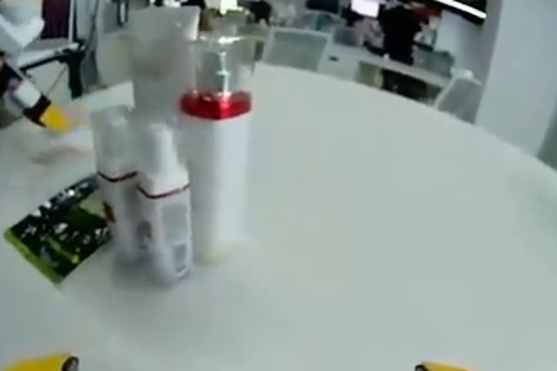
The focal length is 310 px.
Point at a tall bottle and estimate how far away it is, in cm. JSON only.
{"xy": [162, 174], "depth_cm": 17.2}
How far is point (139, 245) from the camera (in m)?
0.223
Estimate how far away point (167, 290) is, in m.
0.224
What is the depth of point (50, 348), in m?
0.172
